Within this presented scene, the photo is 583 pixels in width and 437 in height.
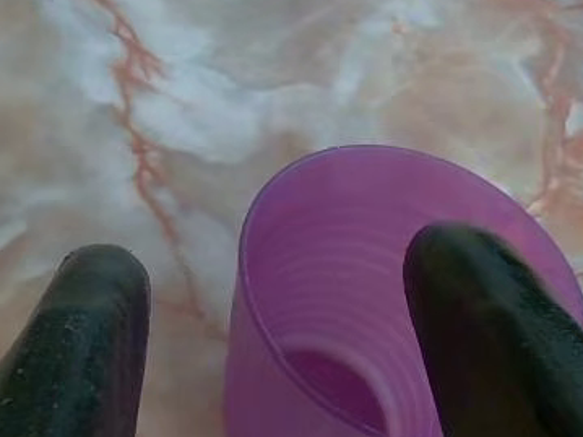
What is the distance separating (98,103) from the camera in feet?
0.864

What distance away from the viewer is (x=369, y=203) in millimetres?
164

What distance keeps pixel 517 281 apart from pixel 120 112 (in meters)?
0.209

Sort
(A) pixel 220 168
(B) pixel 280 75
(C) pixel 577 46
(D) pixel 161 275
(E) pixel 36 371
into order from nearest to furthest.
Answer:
(E) pixel 36 371
(D) pixel 161 275
(A) pixel 220 168
(B) pixel 280 75
(C) pixel 577 46

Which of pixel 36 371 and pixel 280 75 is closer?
pixel 36 371

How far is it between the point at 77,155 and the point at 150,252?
2.05 inches

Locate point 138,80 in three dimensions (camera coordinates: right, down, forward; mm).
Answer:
(-66, -59, 278)

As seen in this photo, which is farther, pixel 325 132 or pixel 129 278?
pixel 325 132

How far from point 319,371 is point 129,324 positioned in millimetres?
133

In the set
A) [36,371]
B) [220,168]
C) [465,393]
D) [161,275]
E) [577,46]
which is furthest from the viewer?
[577,46]

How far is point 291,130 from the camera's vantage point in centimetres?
28.0

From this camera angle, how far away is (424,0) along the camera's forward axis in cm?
37.2

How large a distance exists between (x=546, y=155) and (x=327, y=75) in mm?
106

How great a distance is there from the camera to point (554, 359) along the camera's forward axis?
0.071 metres

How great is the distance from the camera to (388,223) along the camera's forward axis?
166 mm

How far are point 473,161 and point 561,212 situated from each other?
4.2 centimetres

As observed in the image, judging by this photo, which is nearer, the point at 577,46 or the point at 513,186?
the point at 513,186

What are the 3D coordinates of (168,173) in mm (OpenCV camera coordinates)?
(-47, -17, 248)

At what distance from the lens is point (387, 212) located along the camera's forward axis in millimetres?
164

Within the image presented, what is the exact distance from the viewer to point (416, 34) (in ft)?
1.142

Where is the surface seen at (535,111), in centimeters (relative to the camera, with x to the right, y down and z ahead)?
(11.7, -5.2, 33.0)

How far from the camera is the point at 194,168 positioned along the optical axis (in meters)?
0.253

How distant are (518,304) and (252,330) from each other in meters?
0.055
